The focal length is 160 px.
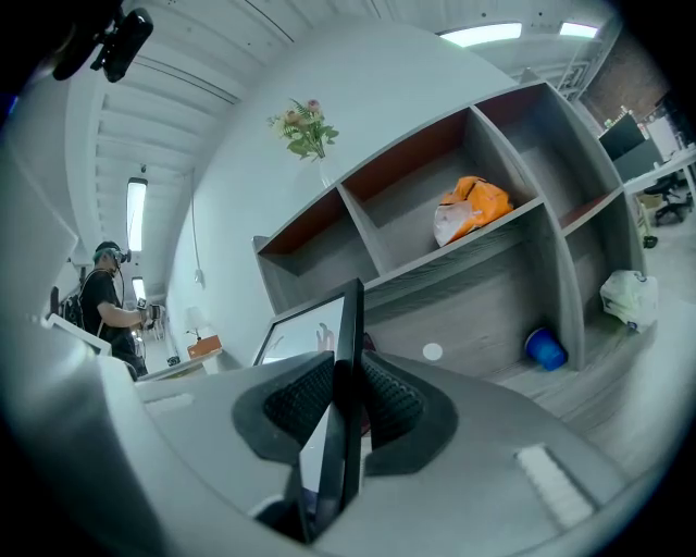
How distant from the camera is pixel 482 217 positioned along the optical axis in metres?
0.201

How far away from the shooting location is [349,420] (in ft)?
0.287

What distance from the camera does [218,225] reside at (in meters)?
0.833

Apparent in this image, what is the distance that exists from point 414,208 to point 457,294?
227 millimetres

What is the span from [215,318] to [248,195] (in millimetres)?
848

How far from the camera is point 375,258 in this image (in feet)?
0.947

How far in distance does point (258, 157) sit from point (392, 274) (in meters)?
0.834

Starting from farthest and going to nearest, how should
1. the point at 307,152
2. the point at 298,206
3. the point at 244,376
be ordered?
the point at 298,206, the point at 307,152, the point at 244,376

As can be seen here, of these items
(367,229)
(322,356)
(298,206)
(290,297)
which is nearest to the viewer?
(322,356)

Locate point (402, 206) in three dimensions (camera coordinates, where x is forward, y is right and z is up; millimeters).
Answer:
(379, 136, 165)

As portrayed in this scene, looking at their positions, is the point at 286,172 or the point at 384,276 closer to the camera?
the point at 384,276

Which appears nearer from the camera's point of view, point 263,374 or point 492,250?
point 263,374

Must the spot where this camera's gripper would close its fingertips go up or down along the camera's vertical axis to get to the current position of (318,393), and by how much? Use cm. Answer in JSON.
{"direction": "down", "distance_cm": 2.0}

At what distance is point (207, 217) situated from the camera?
926mm

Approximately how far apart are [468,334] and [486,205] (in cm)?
29.3

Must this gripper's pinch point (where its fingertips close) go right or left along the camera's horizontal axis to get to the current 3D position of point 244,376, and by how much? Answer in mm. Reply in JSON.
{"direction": "left", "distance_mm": 42}

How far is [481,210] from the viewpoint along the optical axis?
0.670ft

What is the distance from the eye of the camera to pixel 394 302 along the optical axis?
403 millimetres

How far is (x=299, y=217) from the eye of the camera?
36.2cm

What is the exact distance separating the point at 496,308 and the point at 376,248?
31.3 centimetres

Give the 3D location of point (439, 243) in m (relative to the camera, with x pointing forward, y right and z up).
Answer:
(0.265, 0.162, 0.052)

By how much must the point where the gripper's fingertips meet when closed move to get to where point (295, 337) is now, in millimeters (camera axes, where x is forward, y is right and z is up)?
(41, -43, -9)

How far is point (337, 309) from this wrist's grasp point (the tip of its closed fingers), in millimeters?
43

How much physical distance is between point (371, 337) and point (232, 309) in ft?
2.618

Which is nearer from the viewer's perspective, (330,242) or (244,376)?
(244,376)

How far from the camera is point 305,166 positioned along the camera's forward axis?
1.676 ft

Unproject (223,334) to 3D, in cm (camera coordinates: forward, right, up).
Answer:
(89.8, -82.2, -40.8)
